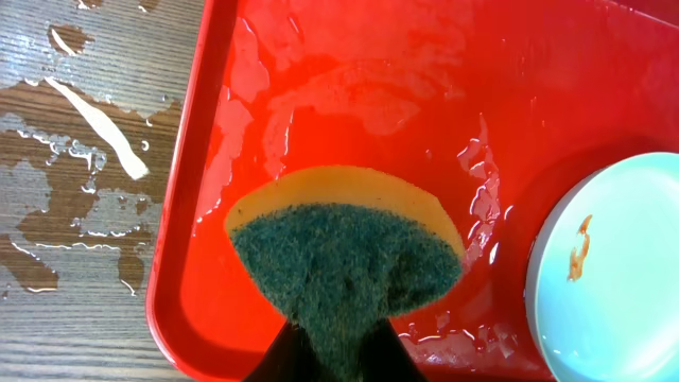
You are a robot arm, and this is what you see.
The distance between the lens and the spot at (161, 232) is 17.6 centimetres.
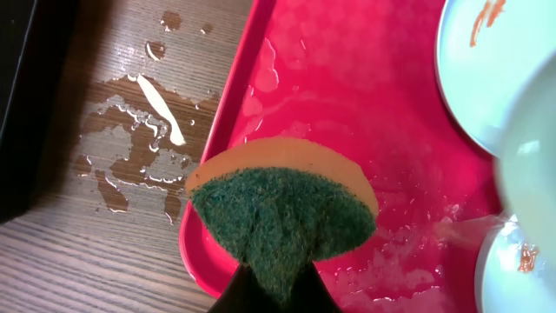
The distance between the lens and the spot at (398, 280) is 22.7 centimetres.
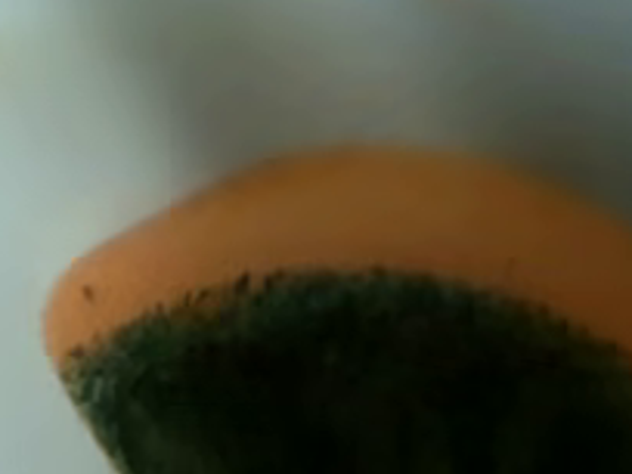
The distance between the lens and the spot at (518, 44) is 9.1 centimetres.
